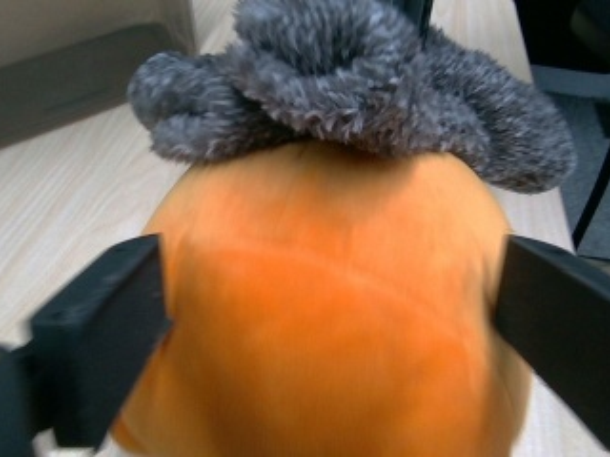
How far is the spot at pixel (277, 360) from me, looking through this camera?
The depth is 8.1 centimetres.
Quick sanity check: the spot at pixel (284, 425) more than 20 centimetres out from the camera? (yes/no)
No.
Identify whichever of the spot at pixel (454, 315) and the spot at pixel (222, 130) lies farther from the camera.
It's the spot at pixel (222, 130).
